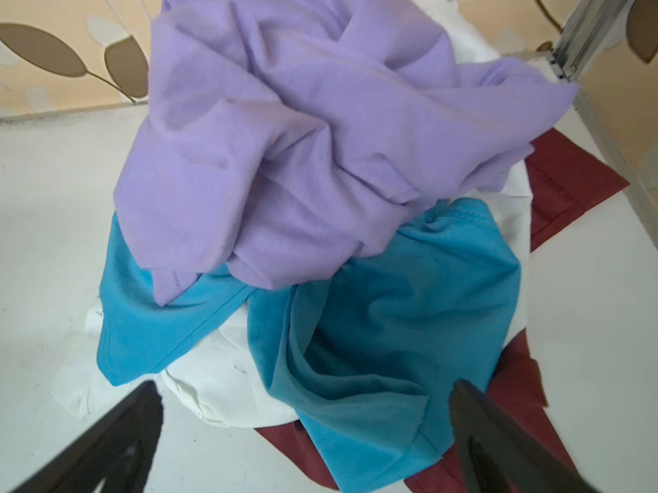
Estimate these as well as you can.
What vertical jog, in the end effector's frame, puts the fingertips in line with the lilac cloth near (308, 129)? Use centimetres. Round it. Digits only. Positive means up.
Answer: +7
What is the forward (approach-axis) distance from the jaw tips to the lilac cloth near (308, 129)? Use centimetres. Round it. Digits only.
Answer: 7
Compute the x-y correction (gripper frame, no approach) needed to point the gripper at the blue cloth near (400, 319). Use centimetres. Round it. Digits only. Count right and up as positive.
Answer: +5, -3
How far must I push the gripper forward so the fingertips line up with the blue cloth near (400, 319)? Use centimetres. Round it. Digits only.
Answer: 6
